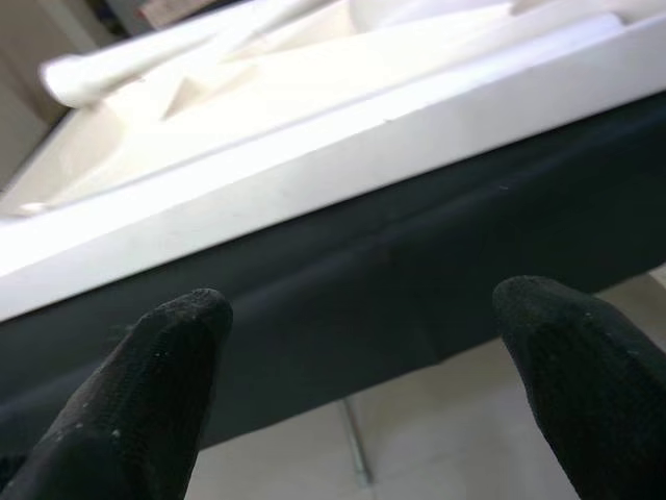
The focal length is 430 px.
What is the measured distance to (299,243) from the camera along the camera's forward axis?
7.50 inches

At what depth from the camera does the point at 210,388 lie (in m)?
0.085

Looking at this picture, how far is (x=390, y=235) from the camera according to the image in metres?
0.179

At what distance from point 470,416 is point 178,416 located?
84.0cm

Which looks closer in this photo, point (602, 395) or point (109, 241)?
point (602, 395)

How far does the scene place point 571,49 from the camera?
6.24 inches

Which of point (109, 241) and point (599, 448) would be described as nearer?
point (599, 448)

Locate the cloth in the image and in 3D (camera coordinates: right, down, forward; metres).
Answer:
(416, 271), at (0.035, 0.009, 0.183)

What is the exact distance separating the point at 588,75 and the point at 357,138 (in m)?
0.093

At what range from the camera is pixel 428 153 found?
0.593 feet

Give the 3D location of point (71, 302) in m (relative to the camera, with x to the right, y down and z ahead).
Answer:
(-0.141, 0.028, 0.224)

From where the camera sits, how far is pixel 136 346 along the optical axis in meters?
0.068

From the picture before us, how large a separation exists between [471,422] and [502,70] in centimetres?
77.1

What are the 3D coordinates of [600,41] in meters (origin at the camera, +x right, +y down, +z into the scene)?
(0.099, -0.078, 0.156)

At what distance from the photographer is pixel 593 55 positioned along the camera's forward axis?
0.520ft

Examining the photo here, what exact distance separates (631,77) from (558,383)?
148mm

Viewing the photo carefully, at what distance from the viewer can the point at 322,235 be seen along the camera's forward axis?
189mm
